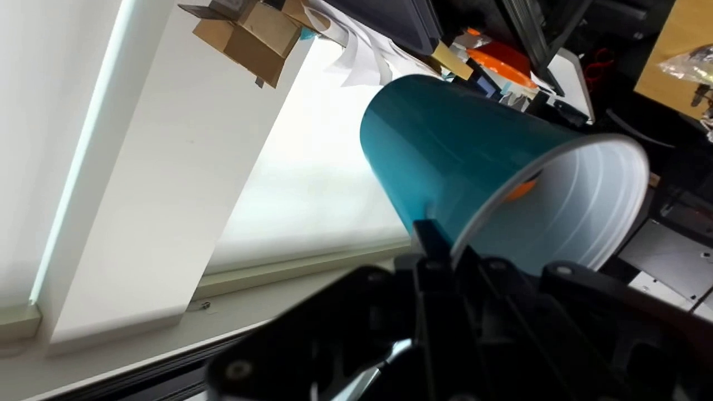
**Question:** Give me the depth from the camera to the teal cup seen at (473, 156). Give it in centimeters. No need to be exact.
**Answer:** 15 cm.

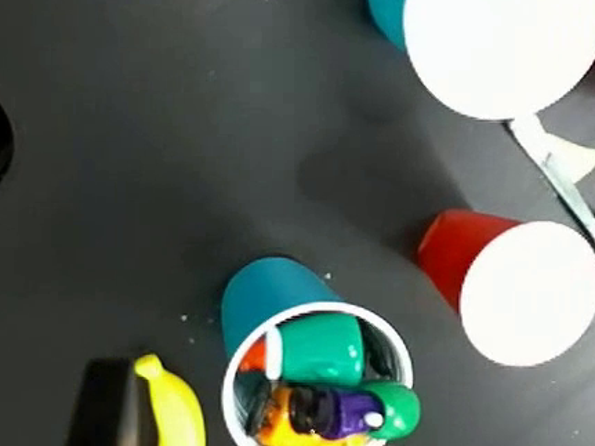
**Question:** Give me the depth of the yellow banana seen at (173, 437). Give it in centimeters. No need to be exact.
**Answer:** 62 cm.

